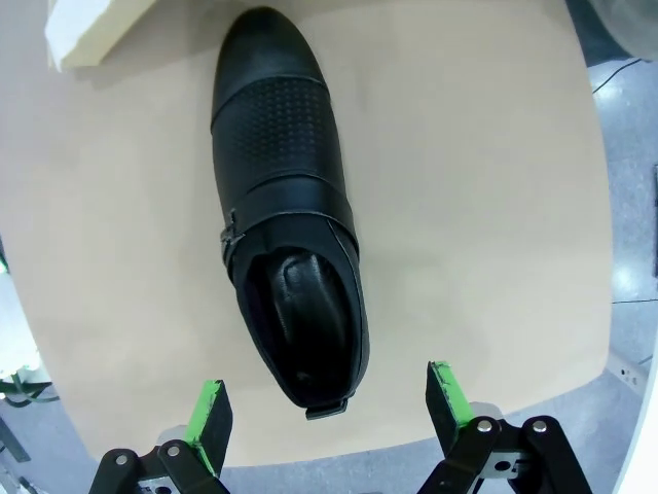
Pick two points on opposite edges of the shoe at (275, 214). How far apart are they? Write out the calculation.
Real size ≈ 7.0 cm
Opposite edges: (225, 224), (347, 202)
Size in the image = √((347 − 225)² + (224 − 202)²) = 124 px
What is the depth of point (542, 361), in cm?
30.2
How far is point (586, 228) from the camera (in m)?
0.276
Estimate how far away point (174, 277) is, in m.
0.291
